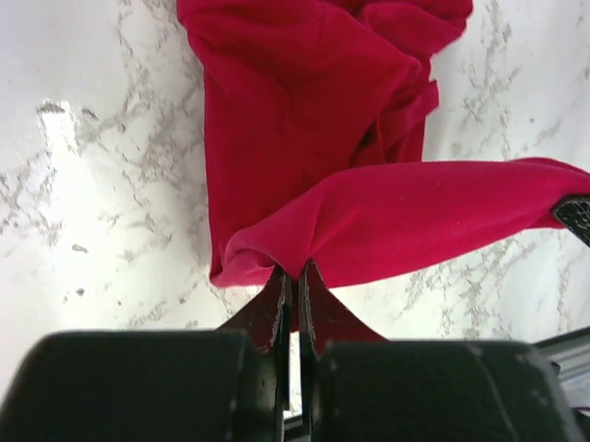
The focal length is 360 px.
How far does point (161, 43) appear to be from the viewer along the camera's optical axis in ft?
0.727

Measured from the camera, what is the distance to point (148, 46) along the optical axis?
219 millimetres

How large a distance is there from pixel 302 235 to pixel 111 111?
0.165 metres

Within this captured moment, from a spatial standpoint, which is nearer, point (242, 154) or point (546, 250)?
point (242, 154)

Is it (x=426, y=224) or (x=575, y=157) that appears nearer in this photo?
(x=426, y=224)

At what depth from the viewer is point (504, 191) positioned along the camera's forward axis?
0.546 ft

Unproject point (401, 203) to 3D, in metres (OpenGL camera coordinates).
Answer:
(0.043, 0.008, -0.155)

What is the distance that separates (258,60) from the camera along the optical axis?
22.1 centimetres

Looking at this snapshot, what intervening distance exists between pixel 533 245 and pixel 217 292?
0.379 m

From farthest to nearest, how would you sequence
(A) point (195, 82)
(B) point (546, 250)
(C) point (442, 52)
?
(B) point (546, 250), (C) point (442, 52), (A) point (195, 82)

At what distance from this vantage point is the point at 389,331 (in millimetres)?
391

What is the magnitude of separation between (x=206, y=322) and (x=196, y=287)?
3.5 centimetres

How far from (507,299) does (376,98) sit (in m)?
0.350

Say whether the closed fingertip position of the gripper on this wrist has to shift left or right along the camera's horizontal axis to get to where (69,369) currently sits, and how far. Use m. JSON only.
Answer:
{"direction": "left", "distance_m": 0.020}

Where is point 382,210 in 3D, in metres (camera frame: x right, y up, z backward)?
(0.035, 0.005, -0.153)

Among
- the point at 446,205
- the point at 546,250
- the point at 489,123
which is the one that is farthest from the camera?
the point at 546,250

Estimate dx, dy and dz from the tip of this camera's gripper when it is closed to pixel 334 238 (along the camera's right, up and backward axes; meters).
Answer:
(0.016, 0.012, -0.001)

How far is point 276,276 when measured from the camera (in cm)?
11.9

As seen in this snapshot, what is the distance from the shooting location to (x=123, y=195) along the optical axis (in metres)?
0.243

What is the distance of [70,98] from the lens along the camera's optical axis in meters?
0.214

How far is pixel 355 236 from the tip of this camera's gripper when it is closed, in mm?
29

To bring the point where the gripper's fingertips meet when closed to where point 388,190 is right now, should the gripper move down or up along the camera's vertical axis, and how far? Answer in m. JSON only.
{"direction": "up", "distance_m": 0.032}

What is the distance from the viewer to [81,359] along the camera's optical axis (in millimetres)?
34

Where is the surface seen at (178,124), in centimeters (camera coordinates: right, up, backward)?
(-8.2, 6.6, -24.1)

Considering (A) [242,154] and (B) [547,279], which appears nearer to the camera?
(A) [242,154]

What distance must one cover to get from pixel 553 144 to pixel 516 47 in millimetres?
124
